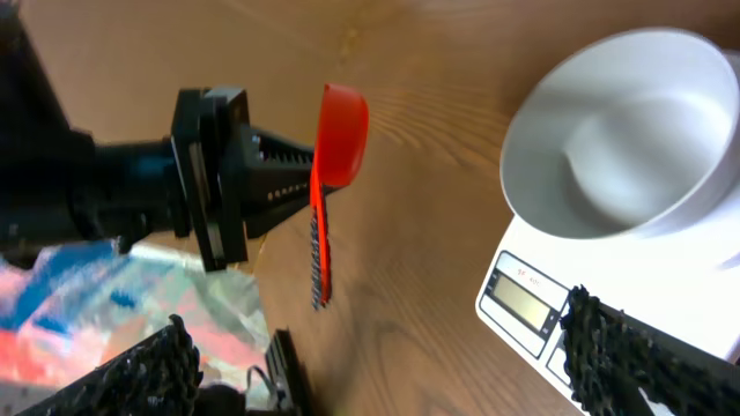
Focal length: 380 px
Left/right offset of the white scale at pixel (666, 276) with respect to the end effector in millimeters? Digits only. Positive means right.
163
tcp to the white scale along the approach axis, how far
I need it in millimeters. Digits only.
97
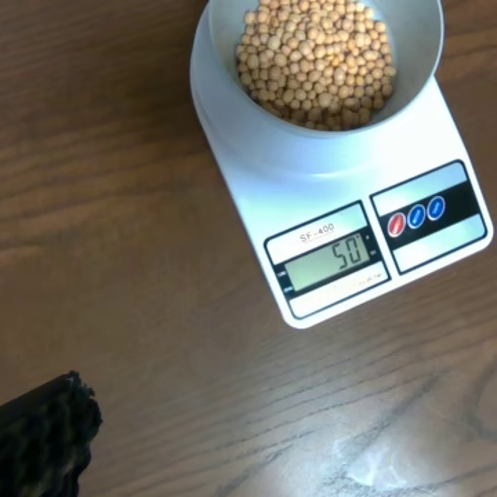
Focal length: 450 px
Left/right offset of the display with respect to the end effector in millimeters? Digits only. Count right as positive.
22
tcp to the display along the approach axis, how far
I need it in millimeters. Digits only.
184
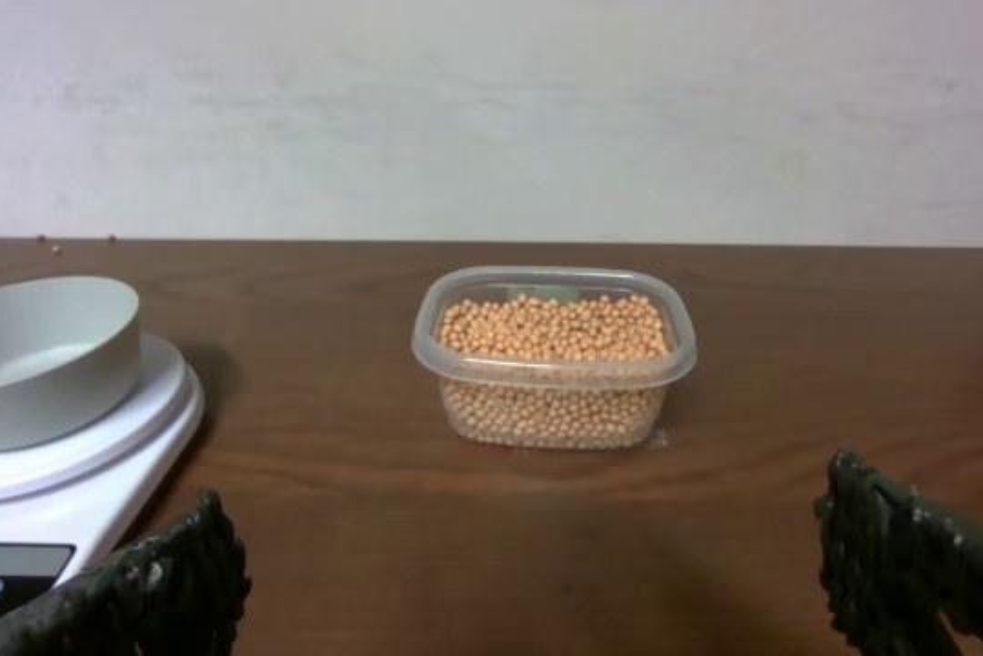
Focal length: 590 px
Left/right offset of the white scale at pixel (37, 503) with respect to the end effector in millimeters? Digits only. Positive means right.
-233
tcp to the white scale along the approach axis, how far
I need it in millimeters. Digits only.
151
